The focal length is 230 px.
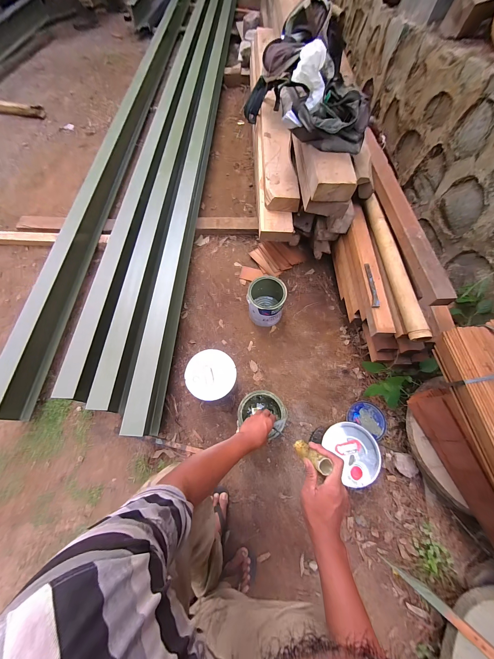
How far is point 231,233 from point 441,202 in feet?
3.37

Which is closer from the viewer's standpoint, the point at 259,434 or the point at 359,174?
the point at 259,434

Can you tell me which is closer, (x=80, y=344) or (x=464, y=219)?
(x=80, y=344)

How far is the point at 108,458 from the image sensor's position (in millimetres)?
910

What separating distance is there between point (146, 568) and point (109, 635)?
0.05 meters

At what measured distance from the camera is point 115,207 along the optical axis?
4.552 ft

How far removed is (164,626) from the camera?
0.17 metres

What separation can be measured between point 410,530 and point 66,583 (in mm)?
1117

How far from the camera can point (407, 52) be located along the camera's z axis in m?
1.26

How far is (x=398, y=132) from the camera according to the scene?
1337 mm

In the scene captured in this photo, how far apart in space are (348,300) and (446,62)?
1.14m

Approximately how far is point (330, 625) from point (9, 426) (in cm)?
124.1

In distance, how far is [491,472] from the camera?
1.991ft

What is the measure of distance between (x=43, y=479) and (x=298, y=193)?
153.2 centimetres

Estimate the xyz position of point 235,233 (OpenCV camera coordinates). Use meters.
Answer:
(-0.063, -0.543, 1.328)

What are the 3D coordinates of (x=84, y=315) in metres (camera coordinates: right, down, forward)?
(-0.630, -0.054, 0.909)

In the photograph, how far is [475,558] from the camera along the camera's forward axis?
0.78 metres

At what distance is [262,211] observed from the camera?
1059mm

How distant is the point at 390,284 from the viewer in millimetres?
847

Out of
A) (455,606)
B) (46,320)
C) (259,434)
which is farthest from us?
(46,320)

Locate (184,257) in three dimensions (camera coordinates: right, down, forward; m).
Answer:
(-0.308, -0.355, 1.148)

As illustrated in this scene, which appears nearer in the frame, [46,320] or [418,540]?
[418,540]

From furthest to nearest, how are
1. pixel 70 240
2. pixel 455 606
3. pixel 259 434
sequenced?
1. pixel 70 240
2. pixel 455 606
3. pixel 259 434
